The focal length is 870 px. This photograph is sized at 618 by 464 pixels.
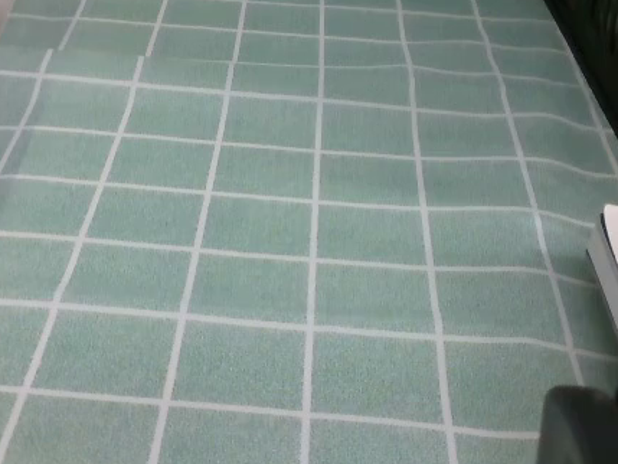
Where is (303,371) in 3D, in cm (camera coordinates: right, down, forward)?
(-0.2, 5.0, 31.4)

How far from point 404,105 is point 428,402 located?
194mm

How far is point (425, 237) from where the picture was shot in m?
0.375

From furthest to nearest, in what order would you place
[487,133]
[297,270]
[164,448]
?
[487,133]
[297,270]
[164,448]

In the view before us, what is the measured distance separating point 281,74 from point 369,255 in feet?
0.493

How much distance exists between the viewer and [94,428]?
0.288 m

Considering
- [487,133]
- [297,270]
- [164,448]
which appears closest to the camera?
[164,448]

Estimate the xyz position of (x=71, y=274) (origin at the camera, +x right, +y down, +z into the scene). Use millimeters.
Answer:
(-94, 17, 343)

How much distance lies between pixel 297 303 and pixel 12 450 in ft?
0.383

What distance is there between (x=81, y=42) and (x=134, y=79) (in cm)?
5.6

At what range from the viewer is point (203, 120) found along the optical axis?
433 millimetres

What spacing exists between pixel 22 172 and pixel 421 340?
0.194m

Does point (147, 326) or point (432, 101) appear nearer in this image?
point (147, 326)

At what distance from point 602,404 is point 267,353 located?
218 millimetres

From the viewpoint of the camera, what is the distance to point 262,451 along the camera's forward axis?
0.287 m

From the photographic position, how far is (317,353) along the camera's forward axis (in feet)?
1.053

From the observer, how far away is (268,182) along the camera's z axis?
1.306 feet

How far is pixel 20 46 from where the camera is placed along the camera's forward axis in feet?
1.569

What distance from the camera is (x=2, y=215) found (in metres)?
0.368

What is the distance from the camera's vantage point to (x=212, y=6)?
0.529 meters

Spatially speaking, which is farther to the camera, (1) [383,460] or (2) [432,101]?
(2) [432,101]

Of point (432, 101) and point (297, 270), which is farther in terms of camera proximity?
point (432, 101)

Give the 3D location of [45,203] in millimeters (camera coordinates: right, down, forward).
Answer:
(-114, -12, 375)
